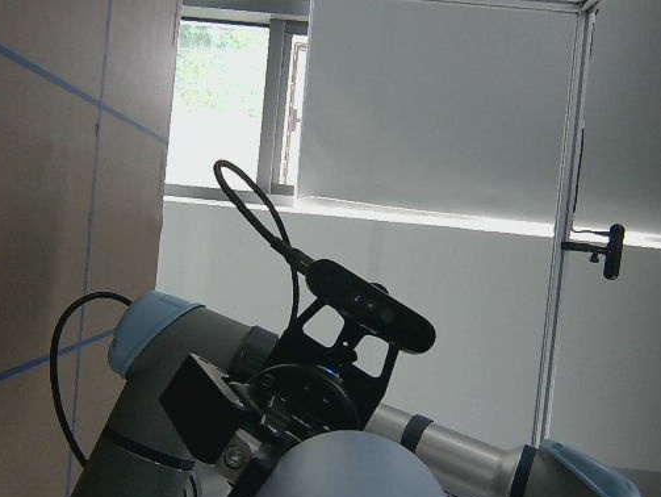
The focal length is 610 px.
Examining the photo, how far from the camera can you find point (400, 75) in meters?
2.51

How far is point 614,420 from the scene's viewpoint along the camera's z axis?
2.54 m

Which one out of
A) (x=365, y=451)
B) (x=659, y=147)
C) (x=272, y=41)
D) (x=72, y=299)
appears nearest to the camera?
(x=365, y=451)

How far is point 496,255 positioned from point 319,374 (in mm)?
2244

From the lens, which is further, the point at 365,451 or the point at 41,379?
the point at 41,379

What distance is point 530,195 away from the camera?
250.6cm

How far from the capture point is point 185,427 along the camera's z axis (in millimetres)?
280

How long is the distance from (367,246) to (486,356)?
2.200 ft

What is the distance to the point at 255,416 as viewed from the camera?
0.918 ft

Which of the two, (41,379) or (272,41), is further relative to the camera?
(272,41)

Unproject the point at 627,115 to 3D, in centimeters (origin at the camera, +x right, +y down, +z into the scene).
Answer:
(119.9, -53.9, 248.2)

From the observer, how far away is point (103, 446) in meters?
0.45

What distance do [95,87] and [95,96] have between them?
0.047 feet

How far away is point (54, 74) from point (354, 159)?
1776mm

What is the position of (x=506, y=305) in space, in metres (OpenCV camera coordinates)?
(0.721, 0.234, 2.506)

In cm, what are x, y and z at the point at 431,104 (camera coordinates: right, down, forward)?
(41.3, -58.8, 250.6)

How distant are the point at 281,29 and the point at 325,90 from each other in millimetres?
426

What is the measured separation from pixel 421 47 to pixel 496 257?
0.90 metres

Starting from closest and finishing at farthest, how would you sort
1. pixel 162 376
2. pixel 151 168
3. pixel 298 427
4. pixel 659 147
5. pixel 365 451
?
pixel 365 451, pixel 298 427, pixel 162 376, pixel 151 168, pixel 659 147

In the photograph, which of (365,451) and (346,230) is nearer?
(365,451)

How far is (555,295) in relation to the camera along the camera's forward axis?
4.480 ft

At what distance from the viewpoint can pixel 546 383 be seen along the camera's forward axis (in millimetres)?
1362

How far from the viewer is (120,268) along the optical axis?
3.838 feet
